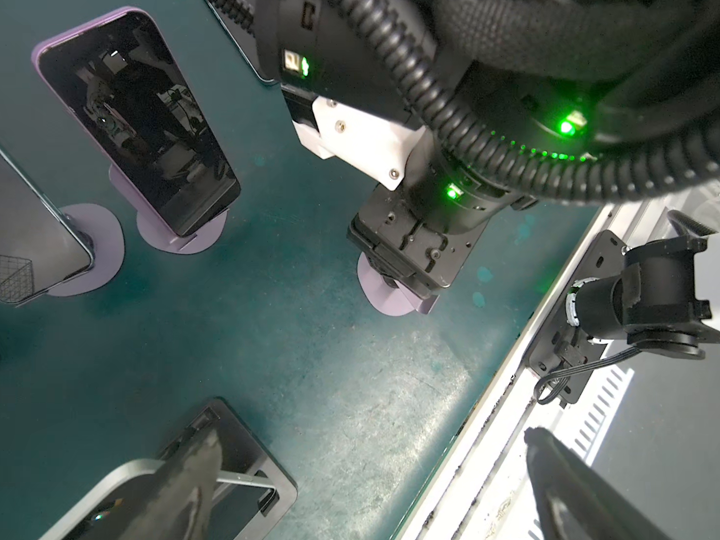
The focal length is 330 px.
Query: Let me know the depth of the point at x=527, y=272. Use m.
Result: 0.384 meters.
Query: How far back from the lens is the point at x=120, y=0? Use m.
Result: 0.379 meters.
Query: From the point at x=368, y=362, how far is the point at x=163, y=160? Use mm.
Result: 243 millimeters.
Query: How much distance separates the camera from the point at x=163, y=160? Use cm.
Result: 25.1 centimeters.
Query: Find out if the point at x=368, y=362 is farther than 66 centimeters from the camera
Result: No.
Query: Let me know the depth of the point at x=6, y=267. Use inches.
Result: 10.1 inches.
